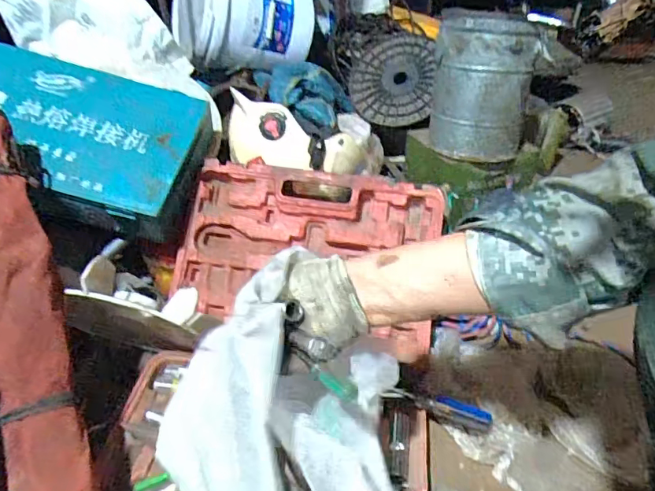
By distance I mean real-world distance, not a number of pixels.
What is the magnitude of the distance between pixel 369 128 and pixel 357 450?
2.907 ft

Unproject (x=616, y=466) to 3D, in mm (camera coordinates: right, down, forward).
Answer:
(359, 274, 578)

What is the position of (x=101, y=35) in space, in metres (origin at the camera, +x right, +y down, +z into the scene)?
(-0.398, -0.371, 0.852)

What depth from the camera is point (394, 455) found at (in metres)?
0.560

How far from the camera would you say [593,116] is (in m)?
1.484

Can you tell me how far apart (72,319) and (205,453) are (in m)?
0.334

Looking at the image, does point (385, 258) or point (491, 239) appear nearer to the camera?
point (491, 239)

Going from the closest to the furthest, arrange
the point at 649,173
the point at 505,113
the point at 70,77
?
the point at 649,173, the point at 70,77, the point at 505,113

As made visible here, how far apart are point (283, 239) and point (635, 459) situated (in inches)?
21.48

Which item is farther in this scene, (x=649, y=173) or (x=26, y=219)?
(x=26, y=219)

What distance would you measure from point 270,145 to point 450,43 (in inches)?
16.96

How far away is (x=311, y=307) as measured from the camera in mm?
402

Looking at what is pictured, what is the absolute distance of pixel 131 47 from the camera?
0.886 m

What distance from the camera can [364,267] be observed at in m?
0.398

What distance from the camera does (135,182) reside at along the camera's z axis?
650mm

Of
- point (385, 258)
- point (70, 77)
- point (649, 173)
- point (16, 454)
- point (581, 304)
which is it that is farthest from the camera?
point (70, 77)

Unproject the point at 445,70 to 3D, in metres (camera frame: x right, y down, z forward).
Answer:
(0.235, -0.344, 0.918)

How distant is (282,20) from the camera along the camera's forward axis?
1.113 m

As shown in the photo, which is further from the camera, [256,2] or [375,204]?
[256,2]

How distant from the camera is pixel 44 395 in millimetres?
494

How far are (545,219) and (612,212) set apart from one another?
0.143ft

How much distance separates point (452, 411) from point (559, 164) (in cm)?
111.9

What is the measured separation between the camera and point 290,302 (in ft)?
1.357
